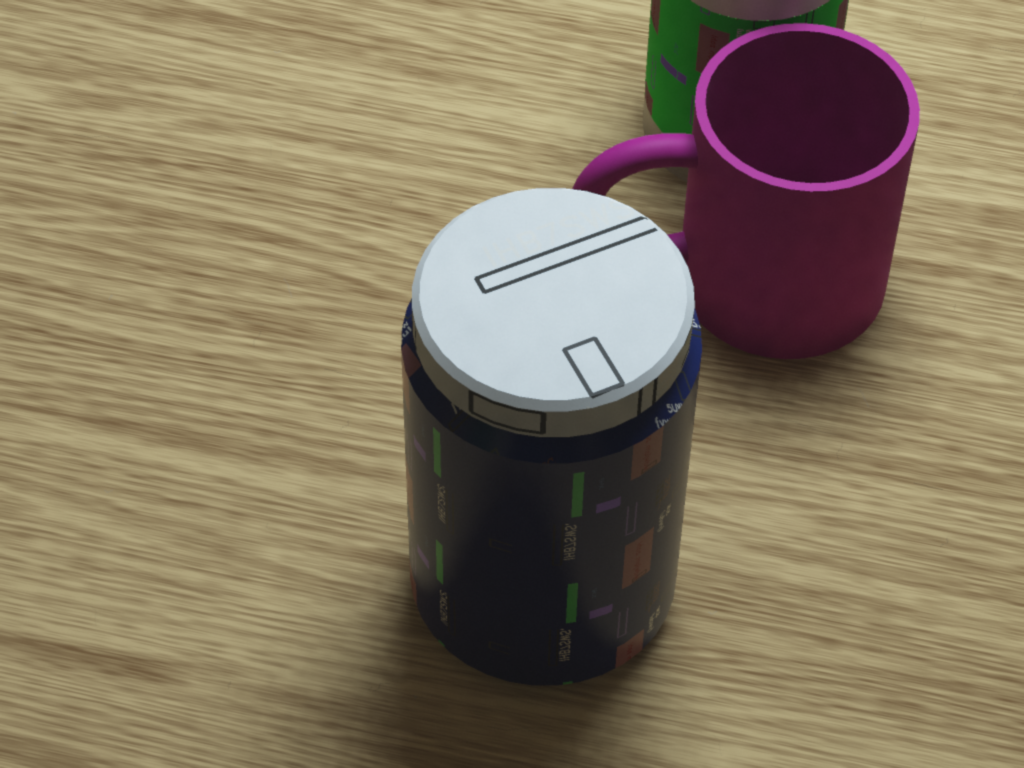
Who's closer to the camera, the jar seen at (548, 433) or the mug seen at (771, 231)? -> the jar
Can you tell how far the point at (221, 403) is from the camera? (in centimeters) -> 81.8 centimetres
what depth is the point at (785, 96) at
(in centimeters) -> 82.5 centimetres
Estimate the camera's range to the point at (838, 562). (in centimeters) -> 78.6 centimetres
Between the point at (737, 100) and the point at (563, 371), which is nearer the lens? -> the point at (563, 371)
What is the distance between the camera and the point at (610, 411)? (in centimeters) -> 65.7 centimetres
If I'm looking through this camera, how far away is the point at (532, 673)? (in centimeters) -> 74.9 centimetres
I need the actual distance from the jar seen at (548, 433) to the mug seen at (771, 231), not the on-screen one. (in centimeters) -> 15.1 centimetres
